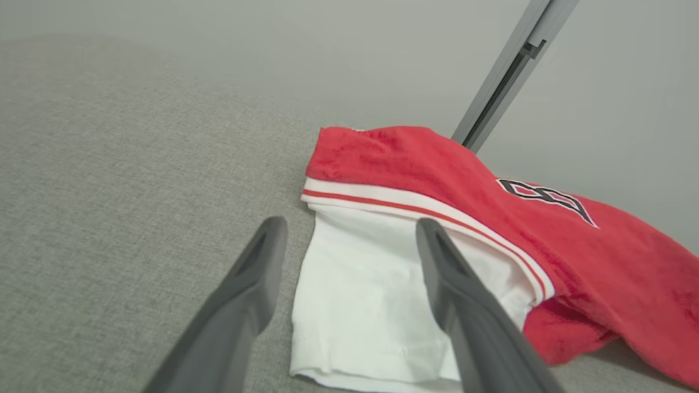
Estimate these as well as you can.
The spot at 178,265 sits 175 millimetres from the camera.
With the spot at 34,94 set to zero depth, the spot at 574,66 sits at 367 millimetres.
From the lens, the spot at 628,188 is about 741 millimetres away.
The image puts the spot at 82,64 at a depth of 307 millimetres.
The spot at 628,188 and the spot at 34,94 are 991 millimetres apart.
The spot at 132,357 lies at roughly 139 millimetres from the camera.
